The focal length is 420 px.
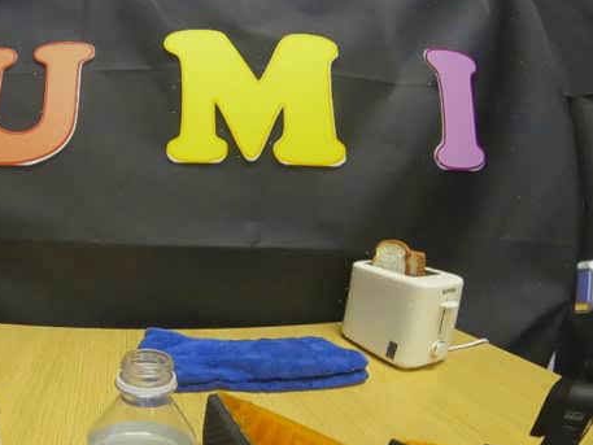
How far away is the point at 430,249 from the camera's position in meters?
0.853

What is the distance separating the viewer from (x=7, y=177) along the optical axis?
1.861 feet

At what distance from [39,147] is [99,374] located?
44.3cm

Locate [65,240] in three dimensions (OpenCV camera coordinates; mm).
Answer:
(-372, 34, 597)

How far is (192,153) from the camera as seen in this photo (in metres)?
0.673

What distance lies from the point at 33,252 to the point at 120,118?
304 millimetres

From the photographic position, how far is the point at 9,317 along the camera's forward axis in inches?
22.89

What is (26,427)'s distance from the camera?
300 mm

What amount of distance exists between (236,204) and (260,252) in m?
0.100

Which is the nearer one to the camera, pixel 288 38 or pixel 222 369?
pixel 222 369

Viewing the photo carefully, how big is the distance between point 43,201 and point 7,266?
0.149 metres

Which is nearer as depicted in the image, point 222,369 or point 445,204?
point 222,369

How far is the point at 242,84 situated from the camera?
0.702 meters

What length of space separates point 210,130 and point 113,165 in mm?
180

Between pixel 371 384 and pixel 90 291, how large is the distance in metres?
0.486

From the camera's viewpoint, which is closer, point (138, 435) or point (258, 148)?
point (138, 435)

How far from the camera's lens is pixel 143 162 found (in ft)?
2.119

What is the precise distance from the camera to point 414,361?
1.965 ft

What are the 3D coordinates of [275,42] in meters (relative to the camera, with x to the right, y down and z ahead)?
(-0.006, -0.378, 0.729)

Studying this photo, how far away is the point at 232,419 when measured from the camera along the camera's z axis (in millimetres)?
125

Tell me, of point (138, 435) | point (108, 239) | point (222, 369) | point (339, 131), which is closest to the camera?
point (138, 435)

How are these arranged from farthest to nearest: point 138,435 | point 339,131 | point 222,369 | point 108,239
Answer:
1. point 339,131
2. point 108,239
3. point 222,369
4. point 138,435

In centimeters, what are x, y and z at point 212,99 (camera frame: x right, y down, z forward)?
(-13.2, -24.1, 68.4)
